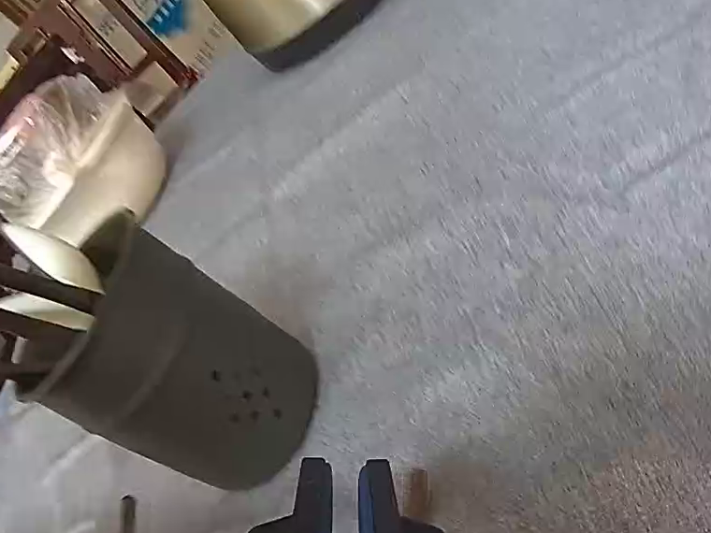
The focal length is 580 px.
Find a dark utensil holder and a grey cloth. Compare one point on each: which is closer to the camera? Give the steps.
Dark utensil holder: at (181, 374), depth ≈ 19.0 cm
Grey cloth: at (674, 226), depth ≈ 16.5 cm
Depths: 16.5 < 19.0
Closer to the camera: grey cloth
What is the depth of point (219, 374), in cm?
20.1
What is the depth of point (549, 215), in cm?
20.4
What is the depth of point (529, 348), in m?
0.182
